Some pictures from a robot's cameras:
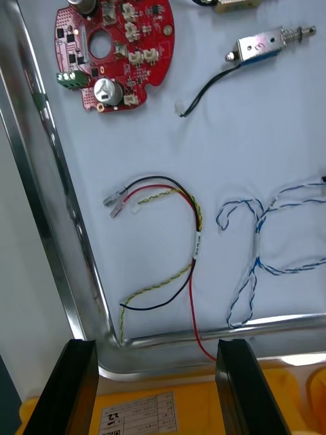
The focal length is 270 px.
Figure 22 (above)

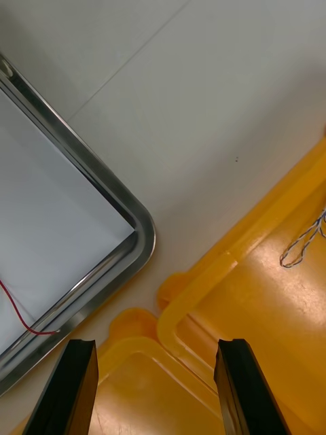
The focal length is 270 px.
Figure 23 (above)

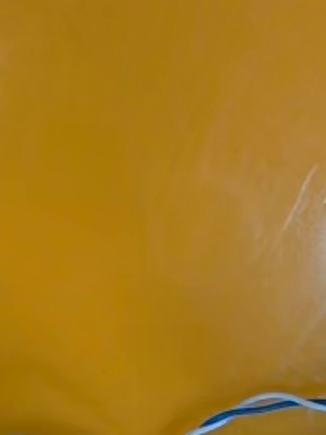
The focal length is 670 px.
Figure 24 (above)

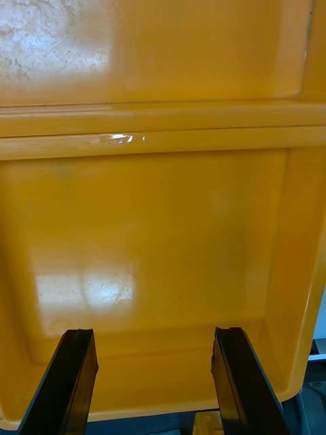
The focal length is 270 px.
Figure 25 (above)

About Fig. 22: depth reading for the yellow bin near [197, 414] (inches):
9
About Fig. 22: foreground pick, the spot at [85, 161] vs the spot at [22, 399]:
spot at [85, 161]
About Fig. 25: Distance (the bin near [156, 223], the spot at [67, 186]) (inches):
4
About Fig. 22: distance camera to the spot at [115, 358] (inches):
10
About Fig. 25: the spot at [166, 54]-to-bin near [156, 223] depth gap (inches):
2
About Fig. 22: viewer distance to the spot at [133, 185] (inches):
9
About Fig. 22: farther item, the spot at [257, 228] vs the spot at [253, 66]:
spot at [257, 228]
